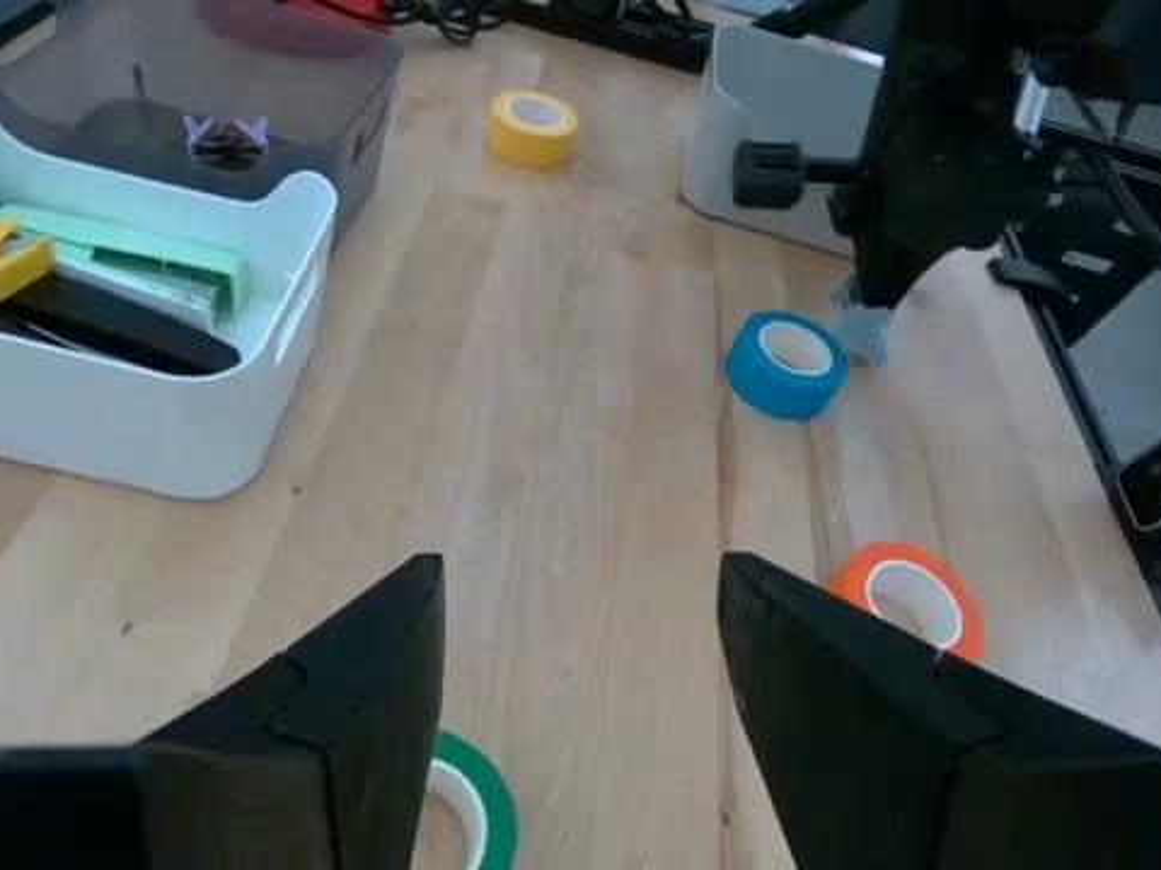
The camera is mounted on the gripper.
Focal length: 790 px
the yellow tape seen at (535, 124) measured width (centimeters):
5.7
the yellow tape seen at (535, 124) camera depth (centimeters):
55.0
